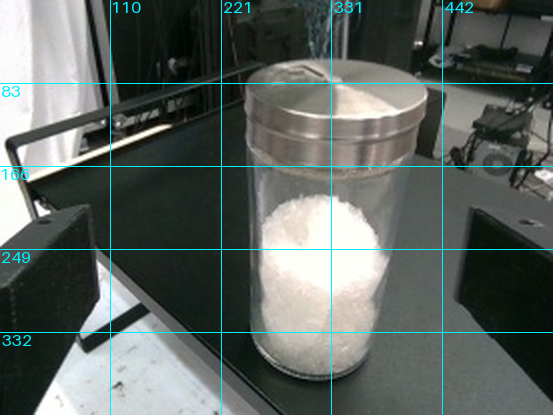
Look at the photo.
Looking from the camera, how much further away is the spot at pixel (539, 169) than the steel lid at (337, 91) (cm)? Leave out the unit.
187.5
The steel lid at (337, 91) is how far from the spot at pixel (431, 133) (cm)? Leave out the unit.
180.6
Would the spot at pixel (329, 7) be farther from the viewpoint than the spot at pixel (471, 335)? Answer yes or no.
Yes
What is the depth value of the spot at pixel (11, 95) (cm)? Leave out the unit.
148.1
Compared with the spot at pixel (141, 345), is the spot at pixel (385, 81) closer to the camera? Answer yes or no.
Yes
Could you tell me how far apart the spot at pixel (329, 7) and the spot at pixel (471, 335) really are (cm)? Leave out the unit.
224.6
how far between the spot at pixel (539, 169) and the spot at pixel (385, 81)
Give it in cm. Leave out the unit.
217.4
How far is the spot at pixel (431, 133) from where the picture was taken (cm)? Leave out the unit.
179.9
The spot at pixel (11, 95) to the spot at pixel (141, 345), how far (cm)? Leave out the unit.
151.3
